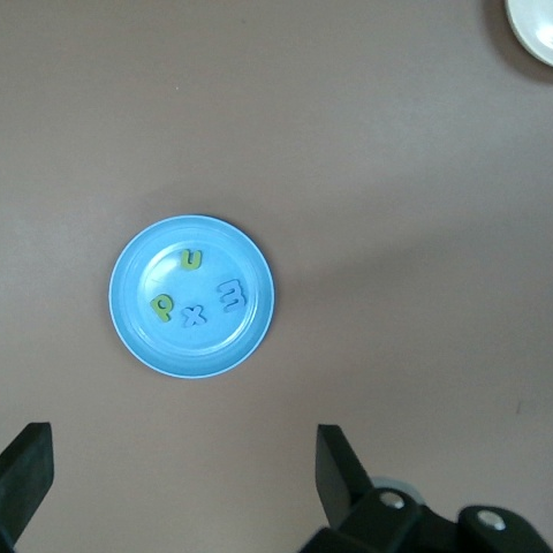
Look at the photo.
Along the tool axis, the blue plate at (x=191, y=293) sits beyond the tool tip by forty centimetres.
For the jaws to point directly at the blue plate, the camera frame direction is up.
